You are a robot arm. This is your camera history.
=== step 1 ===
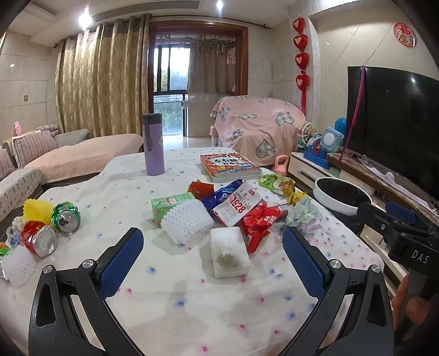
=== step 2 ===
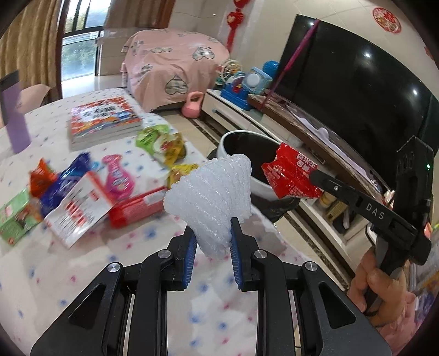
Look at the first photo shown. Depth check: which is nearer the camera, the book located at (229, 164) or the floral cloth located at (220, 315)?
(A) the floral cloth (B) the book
A
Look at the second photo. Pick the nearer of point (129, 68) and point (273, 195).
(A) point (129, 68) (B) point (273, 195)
B
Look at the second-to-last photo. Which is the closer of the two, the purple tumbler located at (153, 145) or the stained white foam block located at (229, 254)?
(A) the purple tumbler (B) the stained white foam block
B
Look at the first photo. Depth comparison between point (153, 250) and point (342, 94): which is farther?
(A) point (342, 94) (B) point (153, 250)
A
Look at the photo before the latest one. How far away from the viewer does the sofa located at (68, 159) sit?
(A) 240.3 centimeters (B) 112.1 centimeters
B
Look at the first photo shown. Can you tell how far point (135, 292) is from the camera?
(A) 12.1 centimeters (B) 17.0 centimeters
B
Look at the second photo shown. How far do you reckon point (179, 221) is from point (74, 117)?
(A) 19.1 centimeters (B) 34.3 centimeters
B
